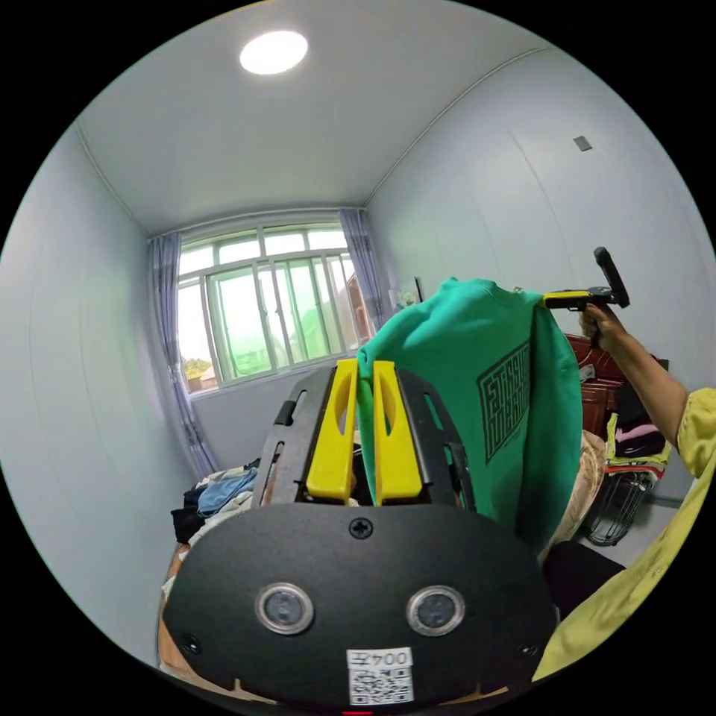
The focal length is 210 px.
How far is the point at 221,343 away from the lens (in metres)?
2.347

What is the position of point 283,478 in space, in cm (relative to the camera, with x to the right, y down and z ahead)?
(-2.6, 3.8, 6.2)

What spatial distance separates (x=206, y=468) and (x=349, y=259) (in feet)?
11.798

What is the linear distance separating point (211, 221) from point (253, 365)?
6.891 feet

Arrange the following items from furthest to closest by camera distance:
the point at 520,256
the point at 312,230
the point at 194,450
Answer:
the point at 312,230
the point at 194,450
the point at 520,256

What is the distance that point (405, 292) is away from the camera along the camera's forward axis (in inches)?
100.84

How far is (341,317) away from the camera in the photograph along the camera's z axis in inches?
116.80

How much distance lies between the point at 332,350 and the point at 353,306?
2.363 feet

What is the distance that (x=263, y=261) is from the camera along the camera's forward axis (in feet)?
8.194

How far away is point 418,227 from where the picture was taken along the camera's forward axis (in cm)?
197.3

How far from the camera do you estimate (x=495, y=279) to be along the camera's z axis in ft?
4.569

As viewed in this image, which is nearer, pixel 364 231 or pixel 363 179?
pixel 363 179

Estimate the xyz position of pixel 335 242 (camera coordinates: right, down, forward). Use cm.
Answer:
(-37.7, -188.5, 291.5)

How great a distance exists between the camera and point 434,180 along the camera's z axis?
5.039ft

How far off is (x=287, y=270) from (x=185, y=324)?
1576 mm

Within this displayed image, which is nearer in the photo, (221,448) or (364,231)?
(221,448)

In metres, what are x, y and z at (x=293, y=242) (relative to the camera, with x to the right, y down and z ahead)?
(-0.974, -1.767, 2.673)

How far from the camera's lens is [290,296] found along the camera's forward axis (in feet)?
8.795

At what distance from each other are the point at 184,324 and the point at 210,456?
1.725 m

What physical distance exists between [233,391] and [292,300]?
4.638ft

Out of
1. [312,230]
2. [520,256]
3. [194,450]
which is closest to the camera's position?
[520,256]

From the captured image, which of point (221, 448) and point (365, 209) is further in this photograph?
point (365, 209)

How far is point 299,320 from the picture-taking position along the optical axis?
2738mm
